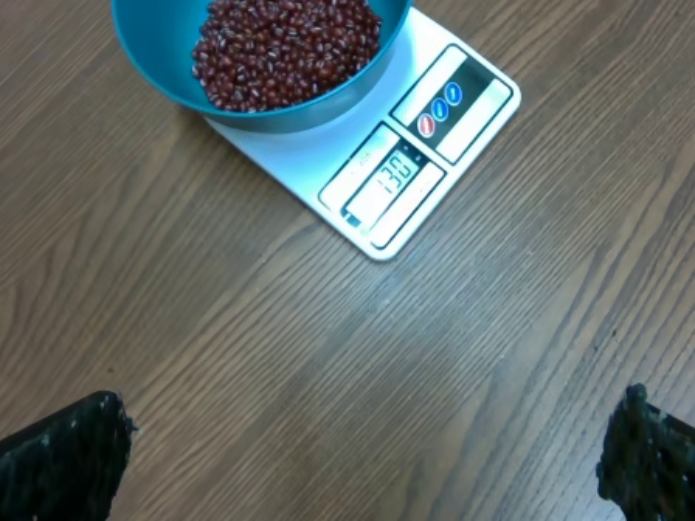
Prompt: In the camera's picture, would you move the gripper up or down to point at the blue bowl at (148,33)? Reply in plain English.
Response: Head up to aim at the blue bowl at (148,33).

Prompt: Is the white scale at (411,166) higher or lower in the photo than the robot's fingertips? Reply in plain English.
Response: The white scale at (411,166) is higher in the photo.

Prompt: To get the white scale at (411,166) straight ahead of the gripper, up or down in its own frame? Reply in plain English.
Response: In the gripper's frame, pointing straight at the white scale at (411,166) requires the gripper to move down.

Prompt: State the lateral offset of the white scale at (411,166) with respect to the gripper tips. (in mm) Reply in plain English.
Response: 24 mm to the right to line up with the white scale at (411,166).

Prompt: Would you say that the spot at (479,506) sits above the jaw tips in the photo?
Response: No.

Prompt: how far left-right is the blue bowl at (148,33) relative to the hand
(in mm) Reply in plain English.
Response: From here, 130 mm to the left.

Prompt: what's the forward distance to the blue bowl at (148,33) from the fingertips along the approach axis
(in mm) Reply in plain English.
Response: About 240 mm along the axis.

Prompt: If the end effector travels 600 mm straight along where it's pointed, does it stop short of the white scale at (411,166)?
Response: no

